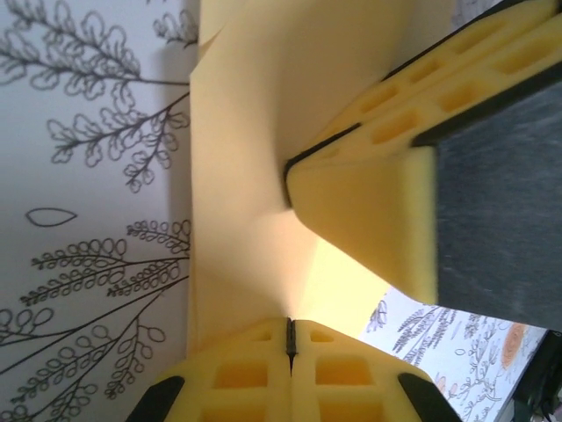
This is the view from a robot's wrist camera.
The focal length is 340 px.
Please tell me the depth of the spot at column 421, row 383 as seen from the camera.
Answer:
6.0 cm
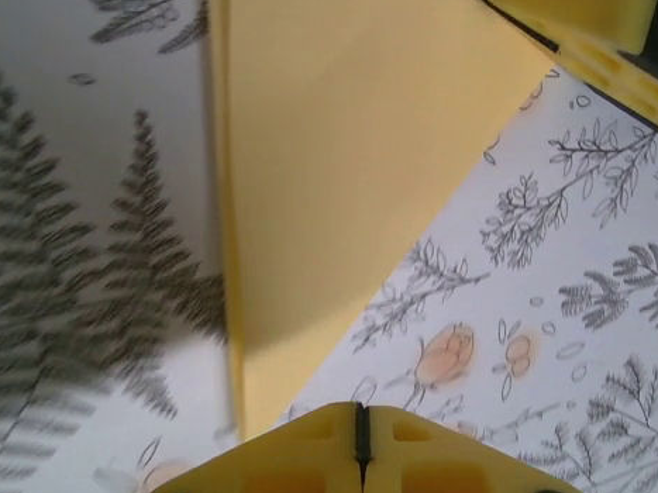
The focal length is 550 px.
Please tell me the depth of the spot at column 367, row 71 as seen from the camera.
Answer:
10.9 cm
